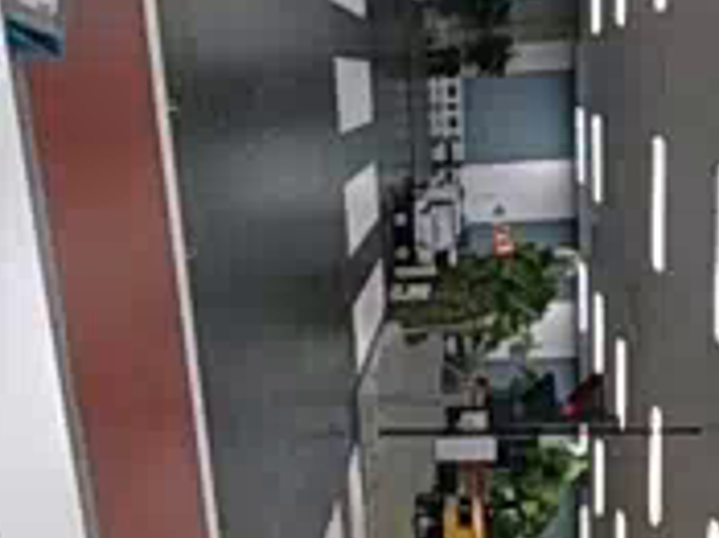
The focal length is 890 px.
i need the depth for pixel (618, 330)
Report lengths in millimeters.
roughly 9420 millimeters
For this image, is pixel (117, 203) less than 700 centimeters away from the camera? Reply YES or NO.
YES
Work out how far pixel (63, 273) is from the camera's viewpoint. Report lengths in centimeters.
roughly 238.7 centimeters
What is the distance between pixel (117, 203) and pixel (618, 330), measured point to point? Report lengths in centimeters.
roughly 757.0 centimeters
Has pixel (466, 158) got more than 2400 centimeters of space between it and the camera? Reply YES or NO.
NO
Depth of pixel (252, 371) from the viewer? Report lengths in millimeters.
roughly 4112 millimeters
